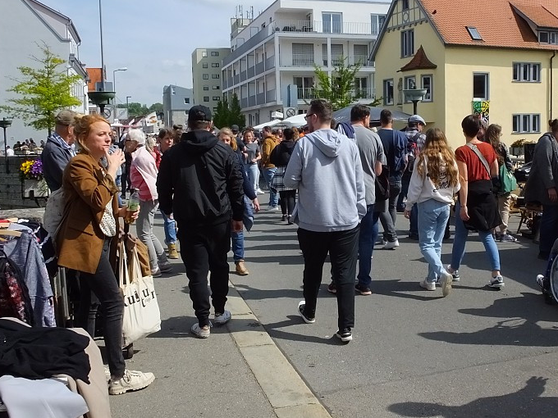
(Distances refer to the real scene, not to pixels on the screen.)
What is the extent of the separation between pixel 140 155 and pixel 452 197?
378 cm

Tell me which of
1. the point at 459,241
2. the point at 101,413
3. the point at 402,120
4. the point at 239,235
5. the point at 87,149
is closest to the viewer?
the point at 101,413

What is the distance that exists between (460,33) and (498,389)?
1415 inches

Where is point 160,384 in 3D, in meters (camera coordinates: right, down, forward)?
(-0.79, 1.19, 4.40)

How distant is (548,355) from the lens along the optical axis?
14.8 ft

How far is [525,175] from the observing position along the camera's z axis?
10422 millimetres

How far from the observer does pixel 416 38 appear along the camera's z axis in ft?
126

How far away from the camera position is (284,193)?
11587mm

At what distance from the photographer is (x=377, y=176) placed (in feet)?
23.4

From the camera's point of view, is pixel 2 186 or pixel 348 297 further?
pixel 2 186

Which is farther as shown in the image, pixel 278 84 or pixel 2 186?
pixel 278 84

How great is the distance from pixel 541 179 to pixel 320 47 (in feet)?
169

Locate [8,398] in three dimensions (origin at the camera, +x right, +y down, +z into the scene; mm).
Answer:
(-1085, 764, 2697)

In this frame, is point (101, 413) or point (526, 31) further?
point (526, 31)

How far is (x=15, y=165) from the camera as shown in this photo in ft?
63.7

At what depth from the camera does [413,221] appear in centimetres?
950

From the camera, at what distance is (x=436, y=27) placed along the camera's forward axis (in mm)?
36183

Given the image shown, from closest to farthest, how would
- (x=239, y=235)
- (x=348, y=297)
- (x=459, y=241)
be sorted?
1. (x=348, y=297)
2. (x=459, y=241)
3. (x=239, y=235)

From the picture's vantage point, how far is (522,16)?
127 feet

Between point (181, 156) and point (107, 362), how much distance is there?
5.53 feet

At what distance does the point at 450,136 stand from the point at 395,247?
28759mm

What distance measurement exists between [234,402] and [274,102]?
2140 inches

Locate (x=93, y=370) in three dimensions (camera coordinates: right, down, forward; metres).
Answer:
(-0.86, 0.76, 3.08)
